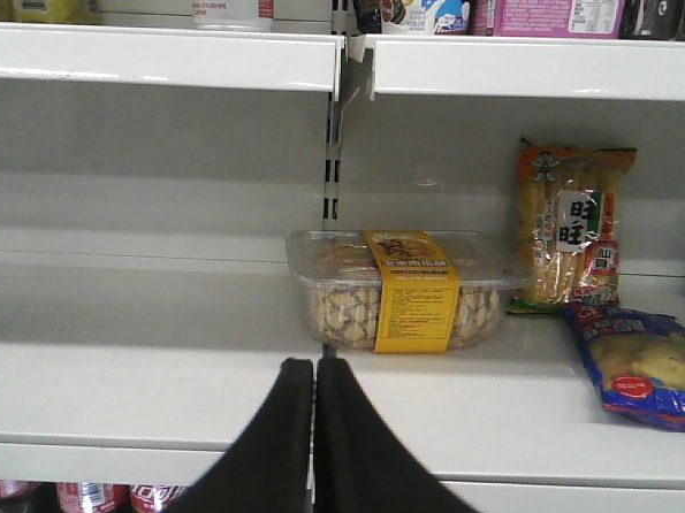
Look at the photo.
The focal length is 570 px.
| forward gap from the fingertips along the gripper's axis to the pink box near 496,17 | 32.4 centimetres. |
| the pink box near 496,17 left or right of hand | Right. |
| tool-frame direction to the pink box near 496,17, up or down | Up. |
